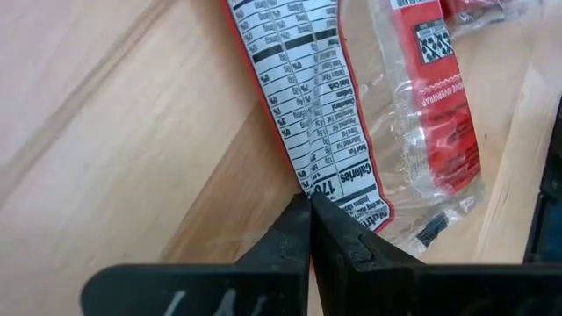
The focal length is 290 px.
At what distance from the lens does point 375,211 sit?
0.11 meters

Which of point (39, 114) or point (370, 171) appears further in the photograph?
point (370, 171)

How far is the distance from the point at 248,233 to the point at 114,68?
0.199 feet

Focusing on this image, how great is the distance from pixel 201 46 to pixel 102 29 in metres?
0.03

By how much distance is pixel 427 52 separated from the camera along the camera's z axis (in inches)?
4.50

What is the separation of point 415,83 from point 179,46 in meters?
0.09

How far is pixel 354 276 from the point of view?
5.7cm

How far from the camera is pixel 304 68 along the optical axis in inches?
3.67

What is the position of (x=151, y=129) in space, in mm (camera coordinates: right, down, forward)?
(-37, -9, 80)

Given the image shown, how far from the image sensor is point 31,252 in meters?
0.07

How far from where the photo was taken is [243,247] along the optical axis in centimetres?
8.8

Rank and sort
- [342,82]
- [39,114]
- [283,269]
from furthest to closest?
[342,82] > [39,114] > [283,269]

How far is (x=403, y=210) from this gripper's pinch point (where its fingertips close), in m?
0.04

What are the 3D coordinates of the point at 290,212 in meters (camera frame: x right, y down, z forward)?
(0.002, 0.016, 0.086)

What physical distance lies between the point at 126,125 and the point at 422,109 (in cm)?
10.7

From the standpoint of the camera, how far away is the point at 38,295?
68 millimetres

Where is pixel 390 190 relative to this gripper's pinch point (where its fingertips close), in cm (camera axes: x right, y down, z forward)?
(3.2, -0.7, 0.3)

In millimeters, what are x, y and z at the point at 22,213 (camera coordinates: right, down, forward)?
(-63, 13, 68)

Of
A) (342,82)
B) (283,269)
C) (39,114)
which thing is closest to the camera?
(283,269)

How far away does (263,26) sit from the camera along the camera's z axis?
0.09 metres

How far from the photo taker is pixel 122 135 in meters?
0.08

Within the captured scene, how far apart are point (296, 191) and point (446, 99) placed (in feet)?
0.25

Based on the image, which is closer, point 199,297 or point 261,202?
point 199,297

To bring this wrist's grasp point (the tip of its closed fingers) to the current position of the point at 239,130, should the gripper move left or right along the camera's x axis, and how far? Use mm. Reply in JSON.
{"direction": "left", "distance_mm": 24}

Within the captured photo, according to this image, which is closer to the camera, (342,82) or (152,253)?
(152,253)

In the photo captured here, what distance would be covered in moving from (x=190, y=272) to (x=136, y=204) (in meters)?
0.05
